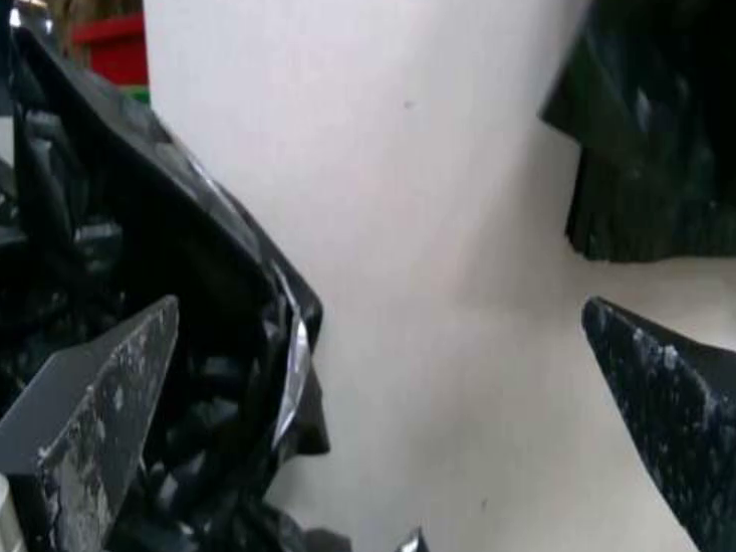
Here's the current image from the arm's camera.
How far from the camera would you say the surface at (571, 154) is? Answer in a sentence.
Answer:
The camera is separated from the surface at (571, 154) by 18.9 in.
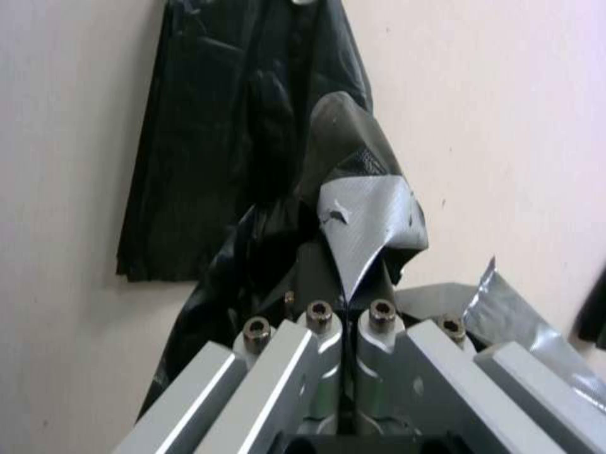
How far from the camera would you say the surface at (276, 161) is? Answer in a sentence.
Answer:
The camera is separated from the surface at (276, 161) by 16.6 in.
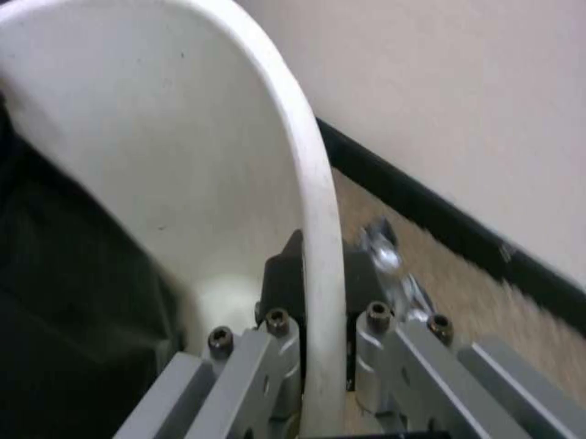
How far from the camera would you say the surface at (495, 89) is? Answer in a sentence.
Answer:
The camera is separated from the surface at (495, 89) by 11.2 in.
